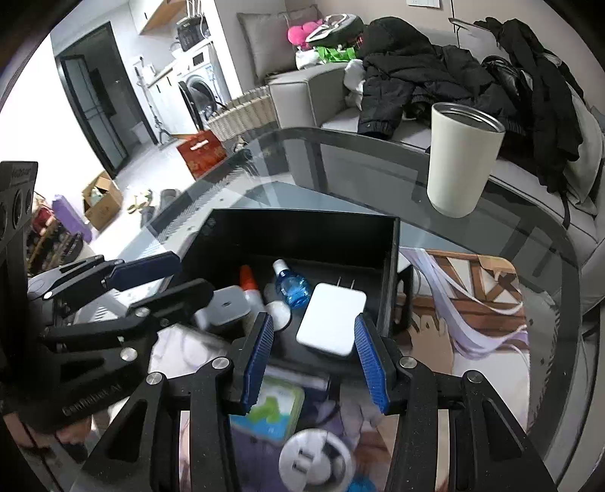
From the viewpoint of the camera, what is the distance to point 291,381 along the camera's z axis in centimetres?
16.1

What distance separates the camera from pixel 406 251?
0.765 ft

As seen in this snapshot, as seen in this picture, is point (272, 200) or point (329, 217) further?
point (272, 200)

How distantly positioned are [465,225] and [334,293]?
0.19 meters

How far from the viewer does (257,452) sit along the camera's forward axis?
0.14 m

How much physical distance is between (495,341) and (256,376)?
0.686 ft

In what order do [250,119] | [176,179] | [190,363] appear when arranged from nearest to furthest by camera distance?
[190,363] < [250,119] < [176,179]

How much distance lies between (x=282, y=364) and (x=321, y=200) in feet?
0.80

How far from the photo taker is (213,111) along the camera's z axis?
3.857ft

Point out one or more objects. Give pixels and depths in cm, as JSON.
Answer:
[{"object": "black open box", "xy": [302, 231], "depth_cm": 20.4}, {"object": "round white plug", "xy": [315, 457], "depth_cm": 11.9}, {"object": "red-capped tube", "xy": [248, 278], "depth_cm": 22.4}, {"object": "cream tumbler", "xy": [461, 159], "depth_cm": 18.3}, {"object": "blue bottle", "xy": [293, 287], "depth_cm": 21.5}, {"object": "white charger", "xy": [333, 320], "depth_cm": 17.6}]

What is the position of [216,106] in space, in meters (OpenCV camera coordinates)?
(-0.608, -0.986, 1.129)

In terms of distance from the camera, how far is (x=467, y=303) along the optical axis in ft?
0.61

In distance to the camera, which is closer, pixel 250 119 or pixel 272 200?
pixel 272 200

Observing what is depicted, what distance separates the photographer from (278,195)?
13.66 inches

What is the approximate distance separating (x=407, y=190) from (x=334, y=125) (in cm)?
50.2

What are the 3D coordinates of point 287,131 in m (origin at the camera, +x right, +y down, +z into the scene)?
(-0.061, -0.316, 0.494)

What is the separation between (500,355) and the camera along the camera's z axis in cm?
14.9

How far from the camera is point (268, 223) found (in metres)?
0.21
